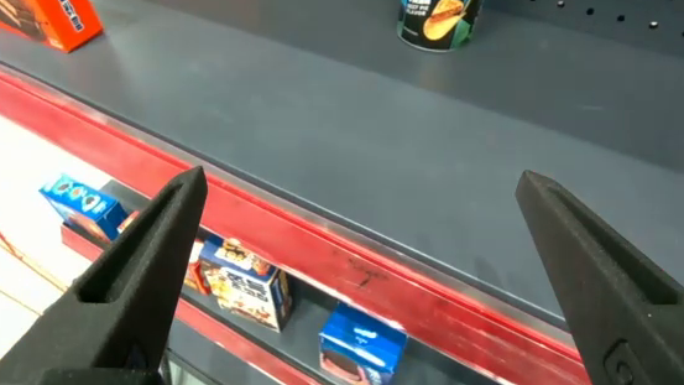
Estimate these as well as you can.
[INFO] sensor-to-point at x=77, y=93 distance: 0.312 metres
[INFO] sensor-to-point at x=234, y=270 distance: 0.502 metres
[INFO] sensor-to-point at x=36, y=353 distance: 0.064 metres
